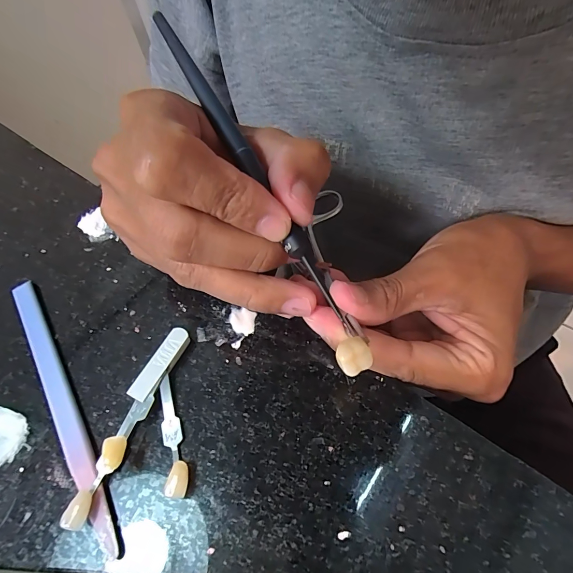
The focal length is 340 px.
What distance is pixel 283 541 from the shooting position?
11.4cm

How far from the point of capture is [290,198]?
4.54 inches

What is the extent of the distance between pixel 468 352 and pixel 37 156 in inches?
11.97

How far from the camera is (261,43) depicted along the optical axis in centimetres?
21.3

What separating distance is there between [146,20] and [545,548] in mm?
1744

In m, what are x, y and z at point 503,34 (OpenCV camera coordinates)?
(0.090, -0.104, 0.142)

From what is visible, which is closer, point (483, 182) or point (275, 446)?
point (275, 446)

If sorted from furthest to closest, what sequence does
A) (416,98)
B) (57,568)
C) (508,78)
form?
(416,98), (508,78), (57,568)

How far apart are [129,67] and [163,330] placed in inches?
54.67

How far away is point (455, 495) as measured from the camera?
0.12 metres

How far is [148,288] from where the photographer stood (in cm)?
17.6

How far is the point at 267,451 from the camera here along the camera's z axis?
12.9 cm

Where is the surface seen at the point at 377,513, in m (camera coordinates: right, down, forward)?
(0.031, 0.077, 0.115)

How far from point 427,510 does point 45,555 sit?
0.431ft

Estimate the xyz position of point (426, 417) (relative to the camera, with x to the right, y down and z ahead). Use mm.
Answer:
(53, 50, 130)

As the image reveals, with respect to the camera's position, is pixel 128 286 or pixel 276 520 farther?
pixel 128 286

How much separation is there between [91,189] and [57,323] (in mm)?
98

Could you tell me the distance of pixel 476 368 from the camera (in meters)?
0.14

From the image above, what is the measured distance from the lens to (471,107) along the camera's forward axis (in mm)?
167

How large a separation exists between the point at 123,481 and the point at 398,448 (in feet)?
0.34

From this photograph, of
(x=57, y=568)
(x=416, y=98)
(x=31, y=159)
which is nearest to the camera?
(x=57, y=568)

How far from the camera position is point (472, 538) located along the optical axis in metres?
0.11

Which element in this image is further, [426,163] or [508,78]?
[426,163]
